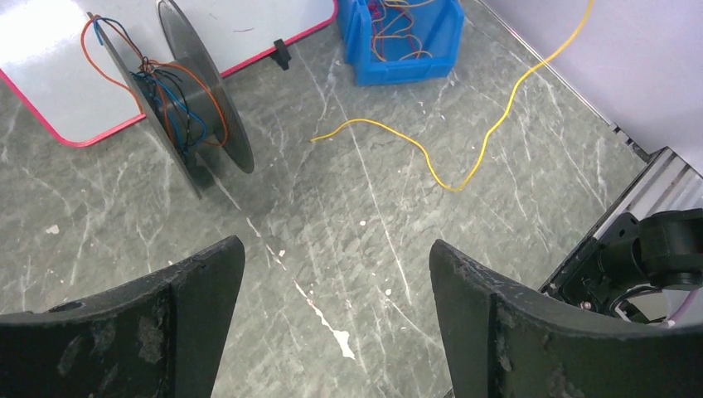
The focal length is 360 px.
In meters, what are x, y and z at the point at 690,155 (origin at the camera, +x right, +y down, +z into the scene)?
(0.597, -0.080, 0.620)

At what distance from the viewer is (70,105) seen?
41.1 cm

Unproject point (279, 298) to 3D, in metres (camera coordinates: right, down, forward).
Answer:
(-0.084, 0.116, 0.426)

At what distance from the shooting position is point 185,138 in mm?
362

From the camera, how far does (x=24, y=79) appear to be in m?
0.384

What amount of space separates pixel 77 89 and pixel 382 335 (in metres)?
0.461

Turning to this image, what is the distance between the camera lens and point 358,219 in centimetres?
48.0

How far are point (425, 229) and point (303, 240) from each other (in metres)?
0.167

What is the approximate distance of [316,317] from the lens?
1.396 ft

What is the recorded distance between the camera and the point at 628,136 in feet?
2.201

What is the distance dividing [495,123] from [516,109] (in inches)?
2.22

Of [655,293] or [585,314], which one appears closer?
[585,314]

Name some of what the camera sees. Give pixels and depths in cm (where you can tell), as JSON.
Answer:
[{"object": "bin", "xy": [406, 58]}, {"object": "spool", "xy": [201, 112], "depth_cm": 36.3}, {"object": "yellow cable", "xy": [430, 167]}]

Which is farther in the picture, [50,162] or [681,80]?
[681,80]

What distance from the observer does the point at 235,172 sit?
471 mm

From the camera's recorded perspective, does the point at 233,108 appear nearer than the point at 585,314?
No

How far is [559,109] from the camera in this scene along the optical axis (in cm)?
62.6

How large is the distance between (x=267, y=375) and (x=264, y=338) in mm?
39
